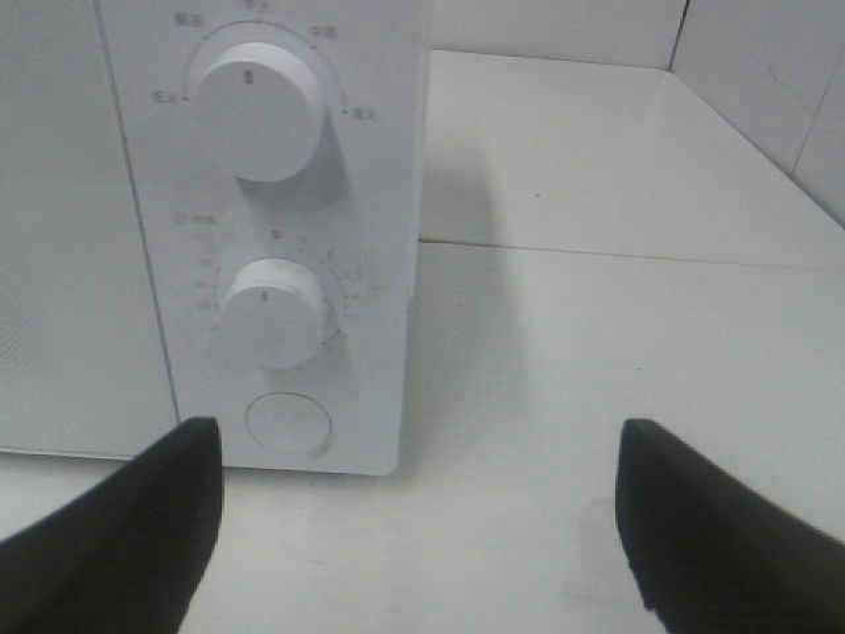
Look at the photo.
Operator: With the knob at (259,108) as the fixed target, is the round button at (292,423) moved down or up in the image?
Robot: up
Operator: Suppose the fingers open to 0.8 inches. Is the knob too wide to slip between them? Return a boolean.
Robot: true
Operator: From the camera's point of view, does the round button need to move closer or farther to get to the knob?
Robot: closer
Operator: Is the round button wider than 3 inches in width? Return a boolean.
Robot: false
